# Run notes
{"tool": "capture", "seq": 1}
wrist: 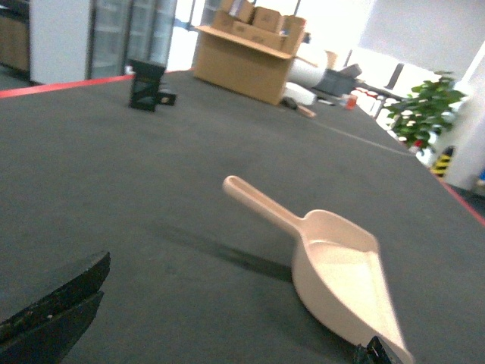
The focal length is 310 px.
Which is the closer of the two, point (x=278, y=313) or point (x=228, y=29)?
point (x=278, y=313)
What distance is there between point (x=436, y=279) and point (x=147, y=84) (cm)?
83.8 cm
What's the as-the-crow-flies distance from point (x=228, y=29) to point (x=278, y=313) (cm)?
146.4 cm
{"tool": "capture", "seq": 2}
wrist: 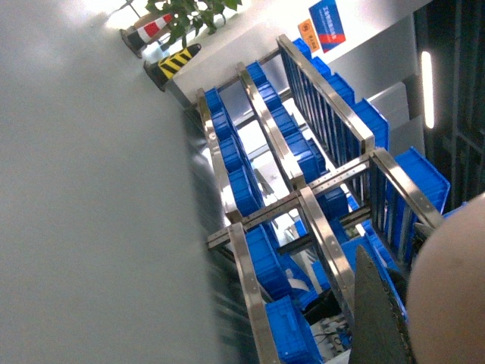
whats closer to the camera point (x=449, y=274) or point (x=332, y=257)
point (x=449, y=274)
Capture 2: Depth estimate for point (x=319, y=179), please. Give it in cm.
203.7 cm
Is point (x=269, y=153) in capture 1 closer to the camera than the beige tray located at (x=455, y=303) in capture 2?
no
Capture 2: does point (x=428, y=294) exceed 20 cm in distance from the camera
no
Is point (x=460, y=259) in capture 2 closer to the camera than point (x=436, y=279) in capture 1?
yes
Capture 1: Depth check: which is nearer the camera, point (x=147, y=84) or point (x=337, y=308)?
point (x=337, y=308)
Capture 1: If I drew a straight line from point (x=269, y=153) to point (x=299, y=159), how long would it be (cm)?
9.9 cm
